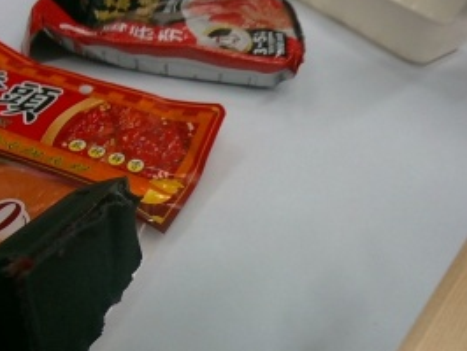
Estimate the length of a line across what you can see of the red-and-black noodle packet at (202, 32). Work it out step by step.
Actual size ≈ 18.7 cm
Opposite edges: (35, 5), (302, 48)
Size in the image = √((302 − 35)² + (48 − 5)²) = 270 px
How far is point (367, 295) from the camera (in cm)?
19.3
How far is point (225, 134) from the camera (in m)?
0.257
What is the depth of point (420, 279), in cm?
20.7
